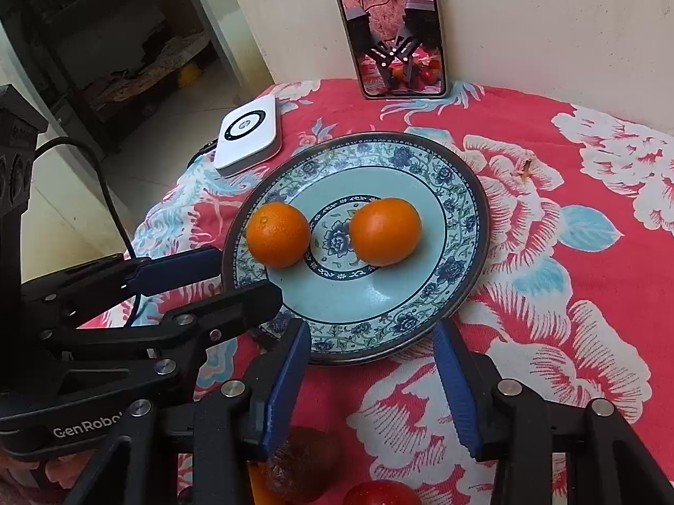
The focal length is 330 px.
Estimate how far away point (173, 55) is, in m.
2.027
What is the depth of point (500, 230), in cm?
16.1
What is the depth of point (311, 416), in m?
0.130
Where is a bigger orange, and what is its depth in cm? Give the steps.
Position in the image: (386, 229)
Edge pixels: (351, 241), (421, 222)
Size in pixels = sqrt((421 - 351)^2 + (241 - 222)^2) = 73 px
True size: about 3.3 cm
Distance from the camera = focal length * true size / size in pixels = 330 * 3.3 / 73 = 14.9 cm
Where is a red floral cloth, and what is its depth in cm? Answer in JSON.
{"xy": [638, 282], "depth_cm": 12.4}
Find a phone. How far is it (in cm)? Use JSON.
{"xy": [397, 38], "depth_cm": 21.1}
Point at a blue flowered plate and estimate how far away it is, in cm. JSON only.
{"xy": [362, 312], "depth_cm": 15.0}
